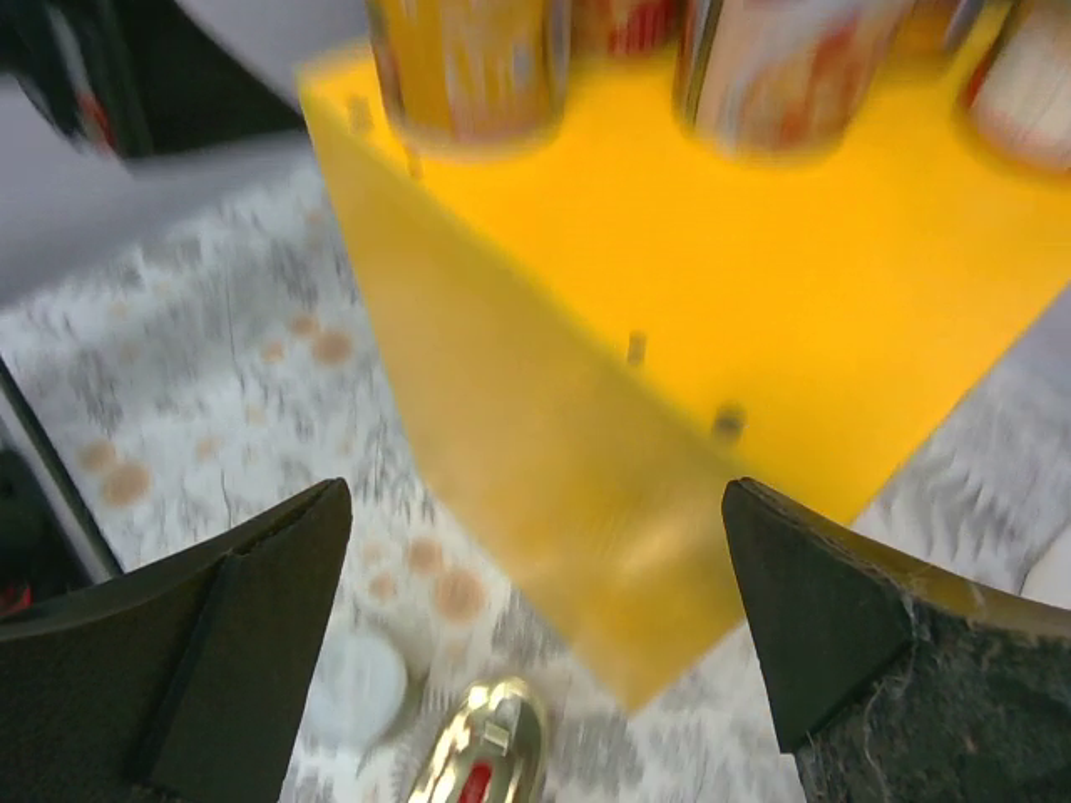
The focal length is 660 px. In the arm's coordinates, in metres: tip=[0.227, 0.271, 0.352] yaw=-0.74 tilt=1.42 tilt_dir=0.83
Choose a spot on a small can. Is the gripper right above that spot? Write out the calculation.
Small can: at (474, 74)
Going straight down, the gripper lands at: (543, 702)
Gap right in the image ~ -0.020 m
Gap up in the image ~ 0.123 m
Image right, in the arm's axes = (cos(yaw), sin(yaw)) = (cos(-0.74), sin(-0.74)) = (0.738, -0.674)
Image up, in the arm's axes = (-sin(yaw), cos(yaw)) = (0.674, 0.738)
Move = gap right * image right + gap up * image up = -0.020 * (0.738, -0.674) + 0.123 * (0.674, 0.738) = (0.068, 0.104) m
New position = tip + move = (0.227, 0.271) + (0.068, 0.104) = (0.295, 0.375) m
Distance to move = sqrt(0.068**2 + 0.104**2) = 0.124 m
Lined up (within 0.02 m)? 0.124 >= 0.02, so no
